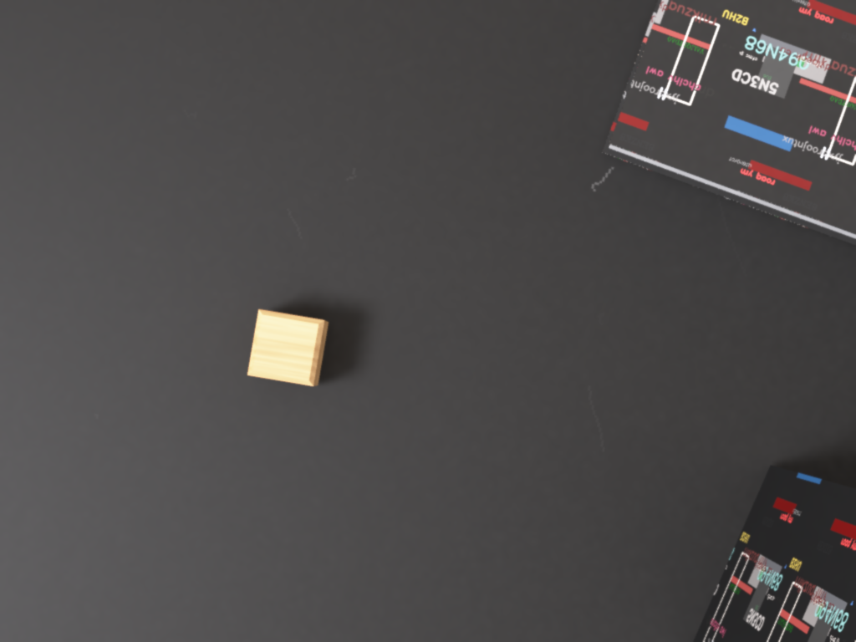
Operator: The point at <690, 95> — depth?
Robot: 429 mm
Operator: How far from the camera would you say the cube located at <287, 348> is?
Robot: 424 mm
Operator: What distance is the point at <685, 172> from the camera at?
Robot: 440 mm
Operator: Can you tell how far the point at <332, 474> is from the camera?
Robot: 443 mm
